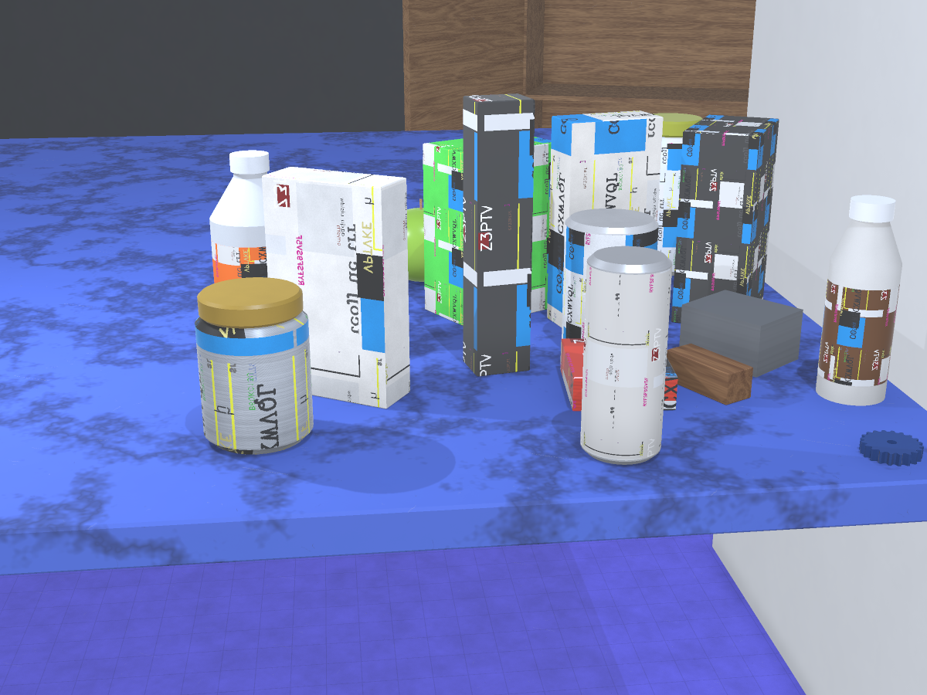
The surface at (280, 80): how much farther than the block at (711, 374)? 2.814 meters.
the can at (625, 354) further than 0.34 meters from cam Yes.
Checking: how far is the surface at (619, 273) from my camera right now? 0.709 meters.
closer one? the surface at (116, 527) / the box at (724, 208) The surface at (116, 527).
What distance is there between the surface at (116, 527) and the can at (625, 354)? 0.323 meters.
